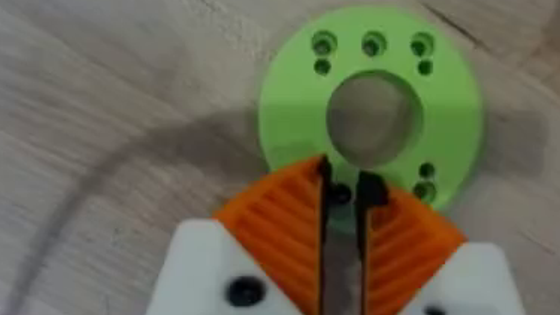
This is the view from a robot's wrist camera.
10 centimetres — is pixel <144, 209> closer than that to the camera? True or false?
false
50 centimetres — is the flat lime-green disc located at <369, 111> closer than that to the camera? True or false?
true
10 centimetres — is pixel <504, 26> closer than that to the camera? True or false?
false
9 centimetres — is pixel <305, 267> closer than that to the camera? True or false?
false
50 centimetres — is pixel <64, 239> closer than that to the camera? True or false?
true
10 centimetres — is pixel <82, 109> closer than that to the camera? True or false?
false
